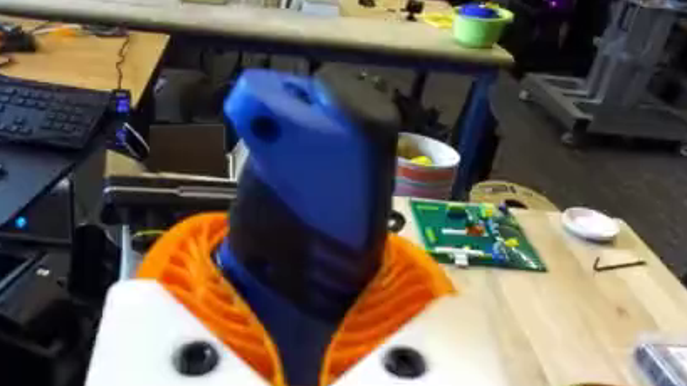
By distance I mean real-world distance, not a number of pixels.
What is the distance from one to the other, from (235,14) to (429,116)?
1441 mm

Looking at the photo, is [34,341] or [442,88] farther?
[442,88]

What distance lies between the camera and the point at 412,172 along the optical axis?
1.057 m

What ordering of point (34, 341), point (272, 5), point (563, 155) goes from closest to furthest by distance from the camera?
1. point (34, 341)
2. point (272, 5)
3. point (563, 155)

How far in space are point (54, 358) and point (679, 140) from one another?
4.029 meters

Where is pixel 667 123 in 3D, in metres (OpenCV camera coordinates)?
(1.884, -0.408, 3.797)

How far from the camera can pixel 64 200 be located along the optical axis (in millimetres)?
814

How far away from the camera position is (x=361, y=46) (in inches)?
69.09

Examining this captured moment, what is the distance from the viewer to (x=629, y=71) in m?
3.749

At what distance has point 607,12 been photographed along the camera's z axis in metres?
4.201

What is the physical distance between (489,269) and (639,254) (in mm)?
246

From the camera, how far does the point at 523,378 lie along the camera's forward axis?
2.114 ft

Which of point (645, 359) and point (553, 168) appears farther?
point (553, 168)

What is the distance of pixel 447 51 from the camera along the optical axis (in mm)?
1832

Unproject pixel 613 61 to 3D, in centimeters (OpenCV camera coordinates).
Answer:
(155.6, -76.5, 373.3)

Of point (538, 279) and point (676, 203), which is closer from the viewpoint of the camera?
point (538, 279)

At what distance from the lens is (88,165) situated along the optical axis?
85.7 cm

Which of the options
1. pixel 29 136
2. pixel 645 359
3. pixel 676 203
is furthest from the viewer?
pixel 676 203

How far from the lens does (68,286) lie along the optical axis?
35.7 cm

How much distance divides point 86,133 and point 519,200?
806mm

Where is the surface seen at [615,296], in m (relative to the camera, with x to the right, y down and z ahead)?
(0.336, 0.129, 0.801)

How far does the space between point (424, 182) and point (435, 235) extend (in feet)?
0.741

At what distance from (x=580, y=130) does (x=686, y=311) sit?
117.06 inches
